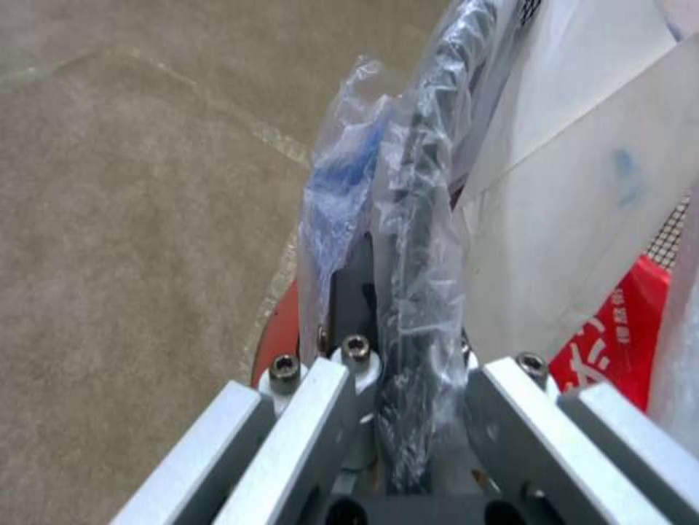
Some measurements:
<question>Figure out whether the spot at pixel (139, 434) or the spot at pixel (70, 170) is nearer the camera.</question>
<answer>spot at pixel (139, 434)</answer>
<question>ok so the spot at pixel (4, 155) and the spot at pixel (19, 472), which one is further away from the camera in this shot</question>
<answer>spot at pixel (4, 155)</answer>
<question>what is the distance from camera to the spot at pixel (401, 36) minus the distance to the spot at pixel (212, 275)
In cm, please. Digits only.</question>
<answer>46</answer>
<question>Depth estimate for the spot at pixel (73, 456), please. In cm, please. Digits only.</question>
<answer>40</answer>
